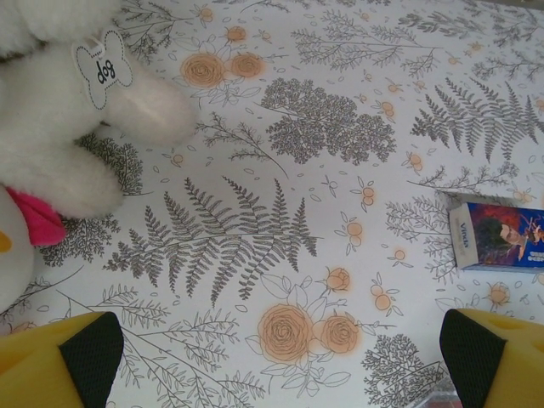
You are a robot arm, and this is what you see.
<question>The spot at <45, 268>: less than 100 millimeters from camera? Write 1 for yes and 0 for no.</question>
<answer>0</answer>
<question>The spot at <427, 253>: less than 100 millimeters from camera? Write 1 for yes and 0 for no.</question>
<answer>0</answer>
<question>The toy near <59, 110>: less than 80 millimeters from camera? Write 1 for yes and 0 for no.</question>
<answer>0</answer>
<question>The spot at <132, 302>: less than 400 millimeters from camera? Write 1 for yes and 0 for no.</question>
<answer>1</answer>
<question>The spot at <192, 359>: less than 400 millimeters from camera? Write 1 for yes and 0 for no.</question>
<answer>1</answer>
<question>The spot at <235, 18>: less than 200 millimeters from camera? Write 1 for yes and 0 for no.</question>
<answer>0</answer>
